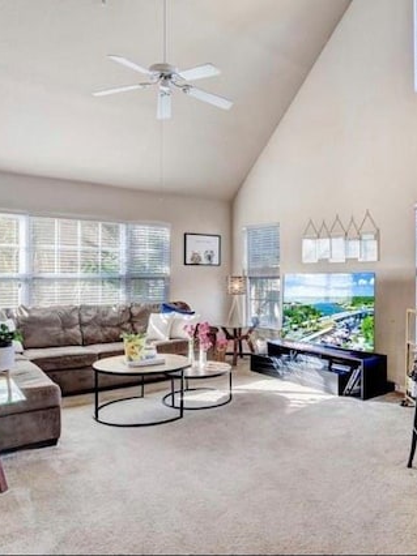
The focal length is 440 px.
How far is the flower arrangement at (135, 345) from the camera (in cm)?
403.5
